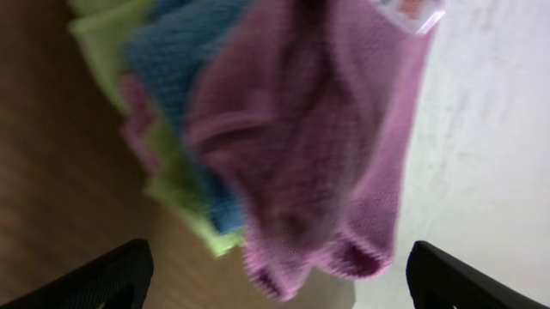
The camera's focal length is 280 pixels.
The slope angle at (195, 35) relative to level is 50°.
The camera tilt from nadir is 58°.
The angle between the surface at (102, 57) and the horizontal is 59°.
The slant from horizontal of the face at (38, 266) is 0°.
